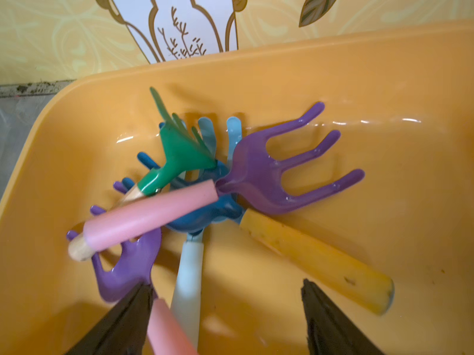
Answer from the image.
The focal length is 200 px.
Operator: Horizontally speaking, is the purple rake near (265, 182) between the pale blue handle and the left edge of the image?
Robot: No.
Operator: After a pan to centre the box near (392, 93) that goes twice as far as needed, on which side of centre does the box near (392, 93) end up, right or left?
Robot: Left.
